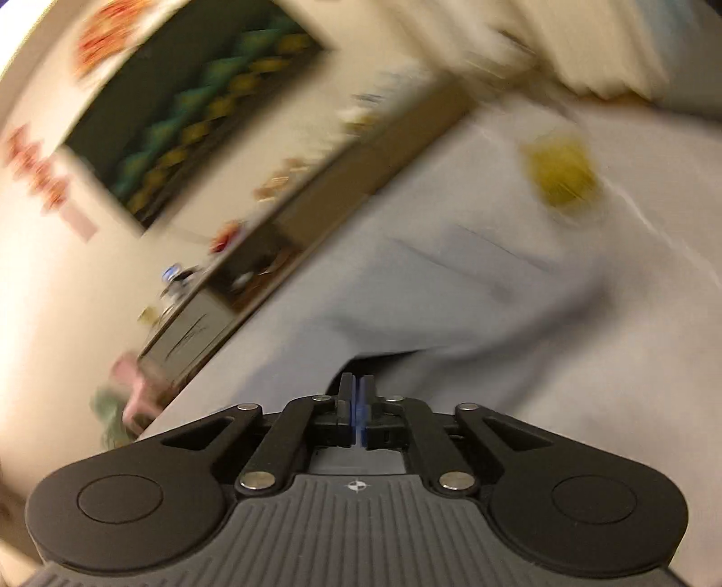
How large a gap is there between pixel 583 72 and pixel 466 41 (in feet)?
1.838

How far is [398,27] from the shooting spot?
135.3 centimetres

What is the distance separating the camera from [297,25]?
1191 millimetres

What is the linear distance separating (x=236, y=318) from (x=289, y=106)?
1094 mm

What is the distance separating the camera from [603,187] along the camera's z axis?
0.236 metres

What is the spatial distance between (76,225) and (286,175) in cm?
128.6

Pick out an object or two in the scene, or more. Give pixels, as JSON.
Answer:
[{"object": "garment", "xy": [451, 294]}]

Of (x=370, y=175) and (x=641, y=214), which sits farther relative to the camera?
(x=370, y=175)

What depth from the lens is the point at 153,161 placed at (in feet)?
4.351

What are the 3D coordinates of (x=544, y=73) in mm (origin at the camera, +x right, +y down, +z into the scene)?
(890, -1118, 1171)

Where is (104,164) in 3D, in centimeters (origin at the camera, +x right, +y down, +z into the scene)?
(-128.6, -70.8, 123.9)

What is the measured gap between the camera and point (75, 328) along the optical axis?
1633 mm

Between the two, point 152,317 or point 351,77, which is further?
point 152,317

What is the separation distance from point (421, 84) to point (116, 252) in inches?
72.66

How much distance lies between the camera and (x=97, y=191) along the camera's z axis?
4.224ft

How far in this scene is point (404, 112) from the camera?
130.8cm

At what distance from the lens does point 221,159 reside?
1507 millimetres

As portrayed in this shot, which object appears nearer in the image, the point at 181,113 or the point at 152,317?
the point at 181,113
